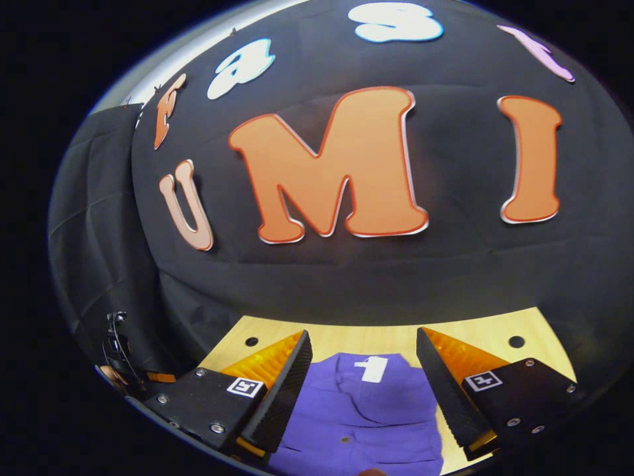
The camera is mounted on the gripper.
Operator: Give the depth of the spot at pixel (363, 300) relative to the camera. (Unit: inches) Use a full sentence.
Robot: From the look of it, the spot at pixel (363, 300) is 20.5 in from the camera.
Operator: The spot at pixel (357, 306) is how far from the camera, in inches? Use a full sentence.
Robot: The range from the camera to the spot at pixel (357, 306) is 21.4 in.
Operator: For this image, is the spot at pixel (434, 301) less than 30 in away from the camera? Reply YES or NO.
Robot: YES
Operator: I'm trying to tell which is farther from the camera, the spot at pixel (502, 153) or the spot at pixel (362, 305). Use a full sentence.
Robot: Between the spot at pixel (502, 153) and the spot at pixel (362, 305), the object deeper in the scene is the spot at pixel (362, 305).
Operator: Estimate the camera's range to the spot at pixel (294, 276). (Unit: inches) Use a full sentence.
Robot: In this image, the depth of the spot at pixel (294, 276) is roughly 21.0 in.
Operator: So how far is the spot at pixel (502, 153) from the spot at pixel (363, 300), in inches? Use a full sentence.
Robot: The distance of the spot at pixel (502, 153) from the spot at pixel (363, 300) is about 19.5 in.
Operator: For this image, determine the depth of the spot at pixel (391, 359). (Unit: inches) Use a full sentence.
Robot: From the look of it, the spot at pixel (391, 359) is 17.2 in from the camera.
